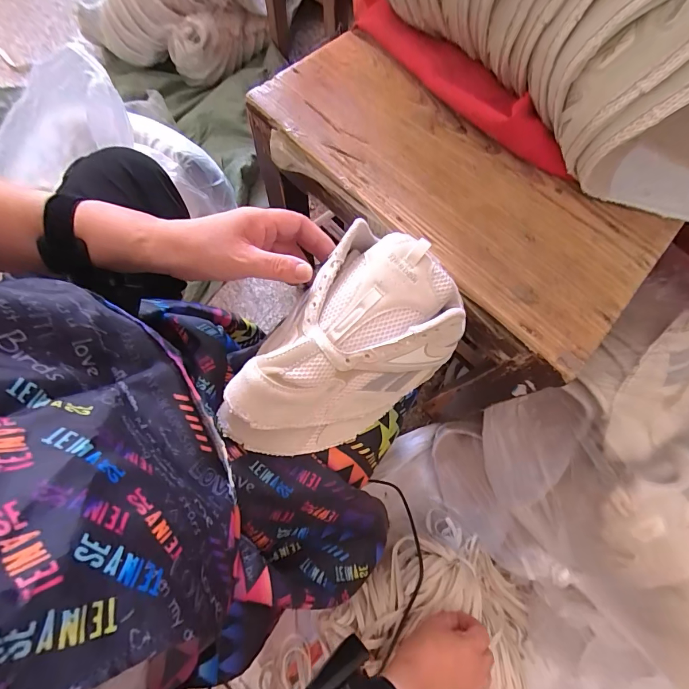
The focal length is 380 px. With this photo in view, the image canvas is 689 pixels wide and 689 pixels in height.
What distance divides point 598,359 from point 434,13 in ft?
1.401

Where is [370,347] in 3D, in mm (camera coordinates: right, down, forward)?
(21, 3, 305)

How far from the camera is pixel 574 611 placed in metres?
0.526

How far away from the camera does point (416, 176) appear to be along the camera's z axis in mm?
380

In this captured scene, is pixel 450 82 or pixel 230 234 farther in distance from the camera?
pixel 450 82

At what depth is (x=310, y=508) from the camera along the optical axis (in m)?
0.324

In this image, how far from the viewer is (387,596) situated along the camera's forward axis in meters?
0.535

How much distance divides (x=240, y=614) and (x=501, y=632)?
1.363 ft

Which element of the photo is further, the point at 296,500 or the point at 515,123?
the point at 515,123

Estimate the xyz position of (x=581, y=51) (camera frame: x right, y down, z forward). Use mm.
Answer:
(184, -228, 294)

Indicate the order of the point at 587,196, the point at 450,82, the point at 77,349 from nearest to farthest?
the point at 77,349 → the point at 587,196 → the point at 450,82

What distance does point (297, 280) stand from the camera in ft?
1.078

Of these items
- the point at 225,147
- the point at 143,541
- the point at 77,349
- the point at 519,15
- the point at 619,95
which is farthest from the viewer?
the point at 225,147

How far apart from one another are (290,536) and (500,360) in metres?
0.267

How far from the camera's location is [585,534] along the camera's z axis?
1.446ft

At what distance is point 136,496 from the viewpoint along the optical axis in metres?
0.190

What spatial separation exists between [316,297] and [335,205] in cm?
15.2

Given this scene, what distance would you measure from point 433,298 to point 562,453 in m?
0.311

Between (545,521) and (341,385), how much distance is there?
0.378m

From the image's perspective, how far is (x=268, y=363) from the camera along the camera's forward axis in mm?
290

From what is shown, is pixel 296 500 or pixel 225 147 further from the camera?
pixel 225 147

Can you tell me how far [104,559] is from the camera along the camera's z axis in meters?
0.158

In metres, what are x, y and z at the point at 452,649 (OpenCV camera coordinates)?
(0.122, 0.346, 0.430)
